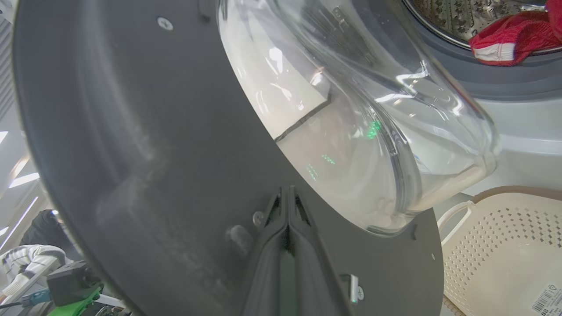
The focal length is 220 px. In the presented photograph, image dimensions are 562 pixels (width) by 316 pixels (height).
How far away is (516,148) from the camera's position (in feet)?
0.983

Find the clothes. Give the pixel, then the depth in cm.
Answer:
(509, 40), 27.2 cm

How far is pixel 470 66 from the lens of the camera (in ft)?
1.057

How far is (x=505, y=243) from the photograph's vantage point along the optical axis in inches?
15.31

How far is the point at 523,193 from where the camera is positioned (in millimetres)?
328

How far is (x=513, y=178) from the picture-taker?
330 mm

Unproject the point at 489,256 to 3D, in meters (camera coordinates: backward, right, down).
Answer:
(-0.401, 0.407, 0.196)

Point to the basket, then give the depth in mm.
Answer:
(496, 245), 398 mm

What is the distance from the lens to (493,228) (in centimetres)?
38.6

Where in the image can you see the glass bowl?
[372,131]

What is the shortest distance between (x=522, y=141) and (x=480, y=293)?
0.984 feet

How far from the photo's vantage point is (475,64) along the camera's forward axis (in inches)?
12.47

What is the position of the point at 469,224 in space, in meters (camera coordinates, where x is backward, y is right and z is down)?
(-0.387, 0.348, 0.127)

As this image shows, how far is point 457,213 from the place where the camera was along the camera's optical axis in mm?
389
